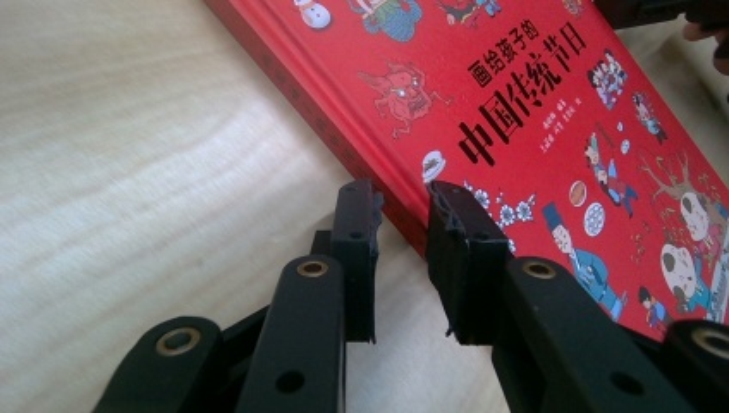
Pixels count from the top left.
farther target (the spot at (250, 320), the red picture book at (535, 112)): the red picture book at (535, 112)
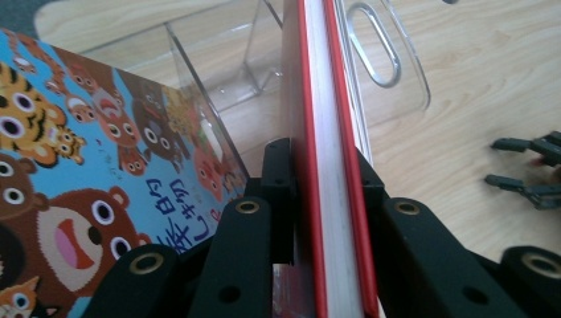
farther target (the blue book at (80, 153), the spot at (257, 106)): the spot at (257, 106)
